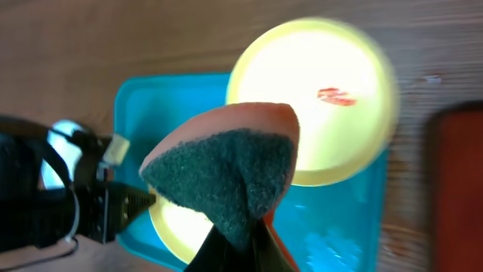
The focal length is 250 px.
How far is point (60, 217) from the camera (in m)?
0.255
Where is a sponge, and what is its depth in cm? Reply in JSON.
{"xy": [226, 166], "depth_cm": 7.5}
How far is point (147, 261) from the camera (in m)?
0.432
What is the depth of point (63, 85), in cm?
51.5
